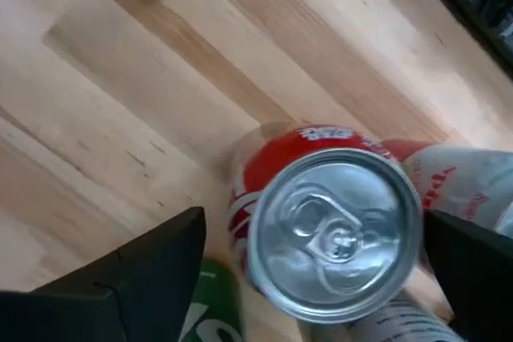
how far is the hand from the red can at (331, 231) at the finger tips It measures 0.005 metres.
